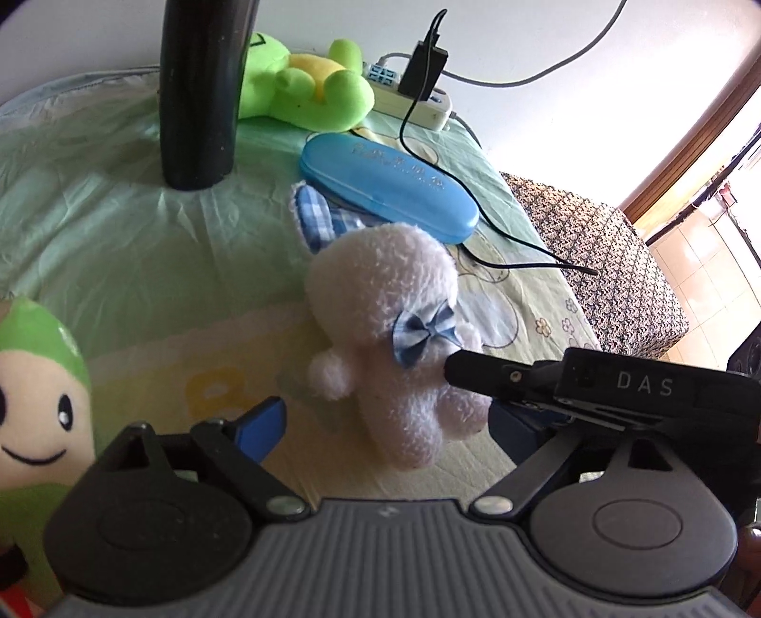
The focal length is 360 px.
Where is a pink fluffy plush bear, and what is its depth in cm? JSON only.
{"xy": [374, 275], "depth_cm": 14.9}
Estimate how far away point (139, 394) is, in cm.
13.9
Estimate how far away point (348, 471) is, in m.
0.162
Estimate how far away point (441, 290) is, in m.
0.165
